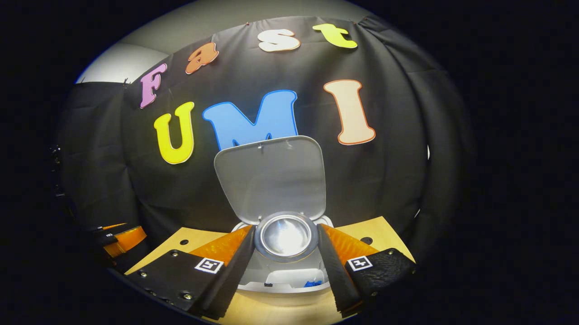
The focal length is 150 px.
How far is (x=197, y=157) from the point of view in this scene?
0.49 meters

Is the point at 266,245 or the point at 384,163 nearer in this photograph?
the point at 266,245

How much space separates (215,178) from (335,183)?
44.9 cm

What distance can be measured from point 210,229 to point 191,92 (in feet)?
2.35

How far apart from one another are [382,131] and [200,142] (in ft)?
2.27

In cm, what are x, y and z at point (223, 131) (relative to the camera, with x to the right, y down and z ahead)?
(-22.0, -13.9, 46.0)

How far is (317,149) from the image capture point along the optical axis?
22.2cm

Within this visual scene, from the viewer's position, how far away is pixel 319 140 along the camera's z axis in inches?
18.22

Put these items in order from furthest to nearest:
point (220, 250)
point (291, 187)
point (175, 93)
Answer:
point (175, 93), point (291, 187), point (220, 250)

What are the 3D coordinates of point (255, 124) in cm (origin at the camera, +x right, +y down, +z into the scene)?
(-10.1, -15.6, 45.2)

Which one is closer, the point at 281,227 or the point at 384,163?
the point at 281,227

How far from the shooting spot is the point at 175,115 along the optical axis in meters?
0.45

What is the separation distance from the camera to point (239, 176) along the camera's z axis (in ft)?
0.79

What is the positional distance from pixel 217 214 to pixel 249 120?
1.509ft

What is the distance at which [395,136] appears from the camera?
1.453 ft

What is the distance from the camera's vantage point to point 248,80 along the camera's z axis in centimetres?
41.8

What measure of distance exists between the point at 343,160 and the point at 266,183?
1.081ft

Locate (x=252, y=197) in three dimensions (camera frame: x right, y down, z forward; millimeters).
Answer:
(-64, 65, 261)

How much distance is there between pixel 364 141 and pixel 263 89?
406 millimetres

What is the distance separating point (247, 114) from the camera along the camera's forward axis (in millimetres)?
447

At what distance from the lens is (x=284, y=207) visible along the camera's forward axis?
0.27 meters

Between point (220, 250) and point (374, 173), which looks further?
point (374, 173)

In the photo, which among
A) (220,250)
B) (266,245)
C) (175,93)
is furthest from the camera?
(175,93)
